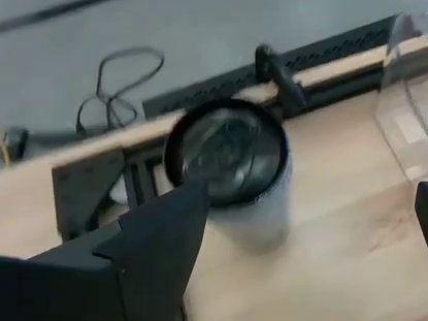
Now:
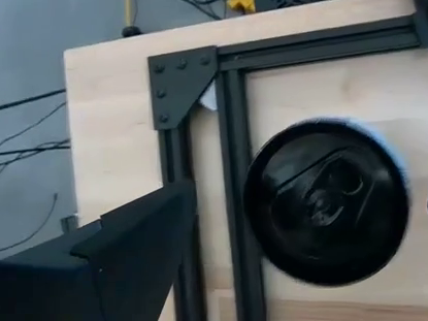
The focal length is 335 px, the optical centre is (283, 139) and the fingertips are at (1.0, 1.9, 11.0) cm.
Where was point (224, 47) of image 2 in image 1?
[130, 147]
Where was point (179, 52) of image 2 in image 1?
[87, 157]
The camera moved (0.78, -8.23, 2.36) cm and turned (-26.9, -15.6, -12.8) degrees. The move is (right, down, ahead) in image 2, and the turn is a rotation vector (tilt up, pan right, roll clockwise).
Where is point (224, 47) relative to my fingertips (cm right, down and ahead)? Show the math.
Match in image 1: (130, 147)
Lens distortion: small
Without the rotation = (130, 147) rotated by (26.9, 15.6, 12.8) degrees = (240, -41)
Parallax in y = -41 - 47 = -88 px
Pixels from centre = -41 - 139 = -180 px
Depth = (focal length * move down - pixels from centre * move ahead) / parallax = (335 * (-8.23) - (-180) * 2.36) / (-88) = (-2757.05 - (-424.8)) / (-88) = -2332.25 / (-88) = 26.5 cm
Right of the camera = (x - centre x) * depth / focal length = (224 - 283) * 26.5 / 335 = -4.7 cm
Down from the camera = (y - centre y) * depth / focal length = (47 - 139) * 26.5 / 335 = -7.3 cm
Offset = (right, down, depth) - fingertips = (-4.7, -7.3, 26.5) - (1.0, 1.9, 11.0) = (-5.7, -9.2, 15.5) cm
Between the fingers? no
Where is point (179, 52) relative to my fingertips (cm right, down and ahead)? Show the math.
Match in image 1: (87, 157)
Lens distortion: small
Without the rotation = (87, 157) rotated by (26.9, 15.6, 12.8) degrees = (200, -37)
Parallax in y = -37 - 52 = -89 px
Pixels from centre = -37 - 139 = -176 px
Depth = (focal length * move down - pixels from centre * move ahead) / parallax = (335 * (-8.23) - (-176) * 2.36) / (-89) = (-2757.05 - (-415.36)) / (-89) = -2341.69 / (-89) = 26.3 cm
Right of the camera = (x - centre x) * depth / focal length = (179 - 283) * 26.3 / 335 = -8.2 cm
Down from the camera = (y - centre y) * depth / focal length = (52 - 139) * 26.3 / 335 = -6.8 cm
Offset = (right, down, depth) - fingertips = (-8.2, -6.8, 26.3) - (1.0, 1.9, 11.0) = (-9.2, -8.7, 15.3) cm
Between the fingers? no
